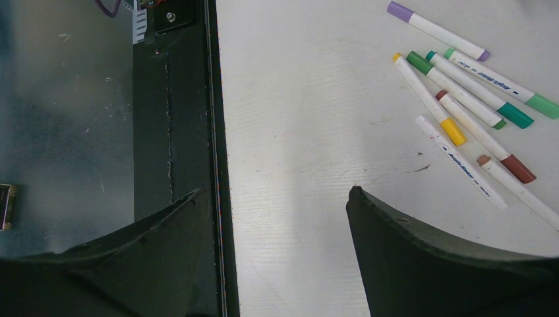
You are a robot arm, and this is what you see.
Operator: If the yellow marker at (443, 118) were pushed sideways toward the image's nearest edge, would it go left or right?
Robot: Right
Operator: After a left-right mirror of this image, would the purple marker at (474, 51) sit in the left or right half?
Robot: Left
